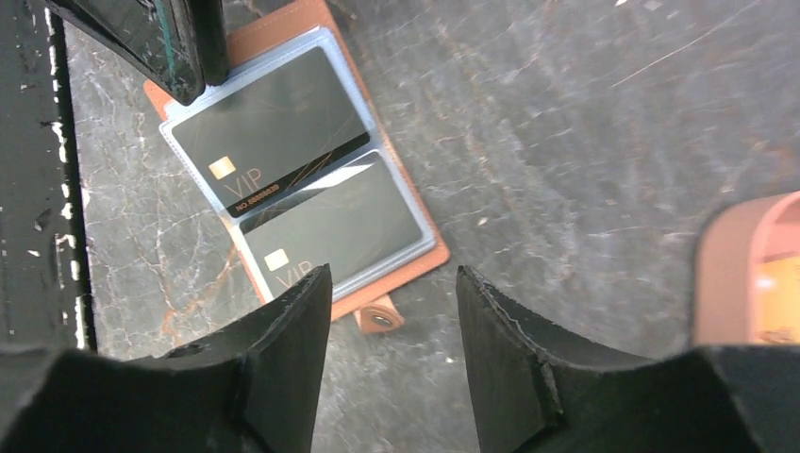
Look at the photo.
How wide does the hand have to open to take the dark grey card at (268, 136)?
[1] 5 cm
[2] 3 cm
1
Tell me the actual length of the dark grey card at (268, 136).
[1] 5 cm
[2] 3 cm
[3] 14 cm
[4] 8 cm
4
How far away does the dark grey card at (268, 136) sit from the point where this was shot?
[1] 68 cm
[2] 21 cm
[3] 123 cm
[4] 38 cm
2
